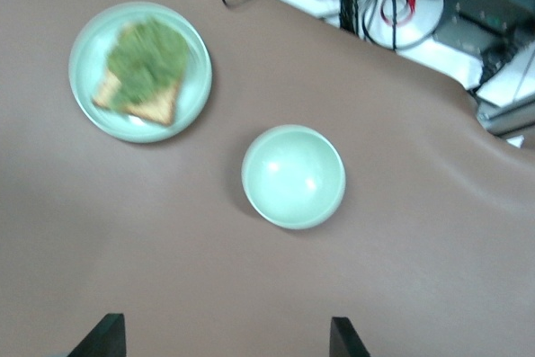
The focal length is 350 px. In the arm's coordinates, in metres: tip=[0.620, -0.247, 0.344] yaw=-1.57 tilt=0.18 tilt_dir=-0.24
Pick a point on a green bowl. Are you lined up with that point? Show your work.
Green bowl: pixel (294, 177)
Where the gripper would land: (233, 267)
Gap right in the image ~ 0.090 m
Gap up in the image ~ 0.130 m
Image right, in the arm's axes = (cos(yaw), sin(yaw)) = (cos(-1.57), sin(-1.57)) = (0.001, -1.000)
Image up, in the arm's axes = (-sin(yaw), cos(yaw)) = (1.000, 0.001)
Move = gap right * image right + gap up * image up = 0.090 * (0.001, -1.000) + 0.130 * (1.000, 0.001) = (0.130, -0.090) m
Goal = tip + move = (0.620, -0.247) + (0.130, -0.090) = (0.750, -0.337) m
Distance to move = sqrt(0.130**2 + (-0.090)**2) = 0.158 m
Lined up (within 0.02 m)? 0.158 >= 0.02, so no
